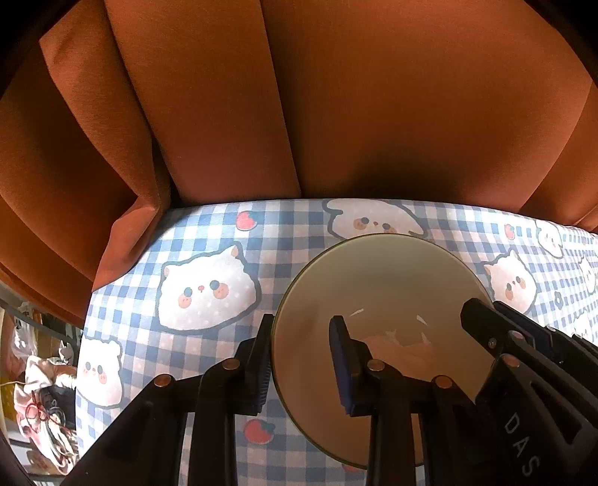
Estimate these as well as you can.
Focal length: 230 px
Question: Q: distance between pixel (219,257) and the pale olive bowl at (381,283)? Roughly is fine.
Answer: 6 inches

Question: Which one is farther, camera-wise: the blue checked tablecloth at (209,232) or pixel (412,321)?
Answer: the blue checked tablecloth at (209,232)

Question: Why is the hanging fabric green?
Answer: The hanging fabric isn't green; it's rust-orange.

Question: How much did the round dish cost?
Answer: The photo doesn't show what the dish cost, so I can't tell.

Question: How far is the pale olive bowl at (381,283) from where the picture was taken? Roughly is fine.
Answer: 5 inches

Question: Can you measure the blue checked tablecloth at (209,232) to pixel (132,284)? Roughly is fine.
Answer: 4 inches

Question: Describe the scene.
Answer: Black gripper jaws reach toward a round, glossy beige dish on a blue and white checked cloth printed with white cartoon animals and strawberries. Rust-orange fabric hangs in folds behind it. A cluttered area with cloth and cords is visible at the lower left.

